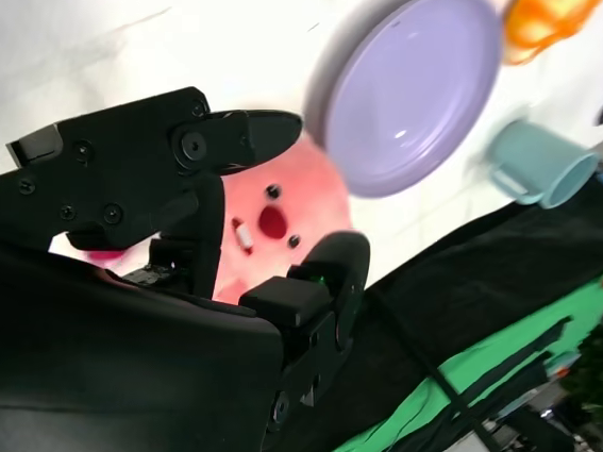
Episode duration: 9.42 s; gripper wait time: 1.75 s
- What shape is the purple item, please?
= It is round.
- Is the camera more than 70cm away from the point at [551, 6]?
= no
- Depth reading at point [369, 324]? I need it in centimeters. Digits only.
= 95.1
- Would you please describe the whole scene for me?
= A black gripper reaches in from the left over a pale, marble-like surface. Beneath it is a pink item with small dark and red details, and nearby are a purple dish, a light blue mug and something orange. Dark material and a bright green area fill the lower right.
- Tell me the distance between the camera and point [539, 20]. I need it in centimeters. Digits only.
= 37.4
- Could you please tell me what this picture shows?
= It shows a black robotic gripper over a white surface holding several colourful items, including a pink object, some round dishware and a cup.
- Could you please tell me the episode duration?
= 9.42 s
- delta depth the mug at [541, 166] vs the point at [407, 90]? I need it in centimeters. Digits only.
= 9.0
